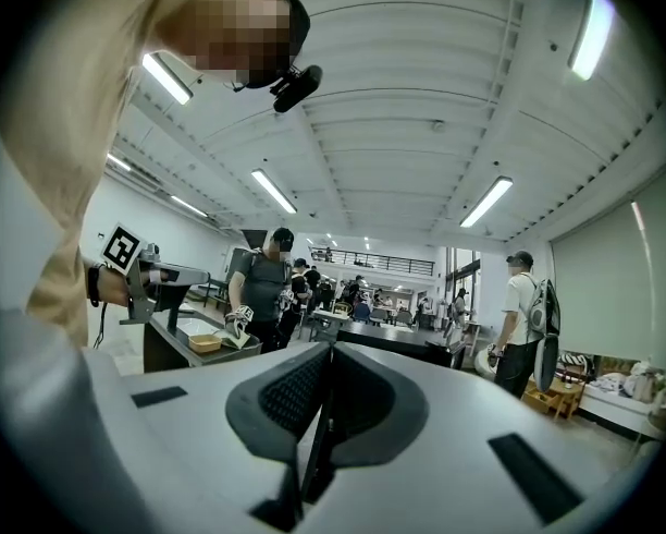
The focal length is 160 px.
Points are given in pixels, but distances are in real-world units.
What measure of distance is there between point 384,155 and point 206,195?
178.64 inches

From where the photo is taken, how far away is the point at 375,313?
4.300 m

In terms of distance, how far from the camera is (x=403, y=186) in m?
2.262

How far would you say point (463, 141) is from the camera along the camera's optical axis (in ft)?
3.938

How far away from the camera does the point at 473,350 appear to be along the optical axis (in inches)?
110.22

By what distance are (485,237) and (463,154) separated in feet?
8.483

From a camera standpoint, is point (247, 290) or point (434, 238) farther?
point (434, 238)

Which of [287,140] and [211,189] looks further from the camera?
[211,189]

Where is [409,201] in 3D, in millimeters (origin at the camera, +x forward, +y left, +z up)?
(2575, -1350, 1150)

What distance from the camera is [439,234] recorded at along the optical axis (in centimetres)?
330.2

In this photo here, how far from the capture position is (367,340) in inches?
22.60

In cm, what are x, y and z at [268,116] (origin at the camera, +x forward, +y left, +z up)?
(142.0, 77.7, 177.9)

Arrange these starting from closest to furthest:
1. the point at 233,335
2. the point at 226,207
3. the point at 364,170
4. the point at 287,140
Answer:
the point at 233,335, the point at 287,140, the point at 364,170, the point at 226,207

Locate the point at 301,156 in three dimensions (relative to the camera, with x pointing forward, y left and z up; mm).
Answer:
(2059, 455, 1600)

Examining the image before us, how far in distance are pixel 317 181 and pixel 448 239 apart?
3.107m

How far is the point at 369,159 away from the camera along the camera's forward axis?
190.1 cm

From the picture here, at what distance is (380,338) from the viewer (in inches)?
22.40

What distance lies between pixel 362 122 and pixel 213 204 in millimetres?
4624

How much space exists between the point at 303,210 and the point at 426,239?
2968 millimetres

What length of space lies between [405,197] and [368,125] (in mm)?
1448

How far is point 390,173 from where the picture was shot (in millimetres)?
2068

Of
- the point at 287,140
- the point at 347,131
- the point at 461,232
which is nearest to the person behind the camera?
the point at 347,131

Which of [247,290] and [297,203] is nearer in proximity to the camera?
[247,290]
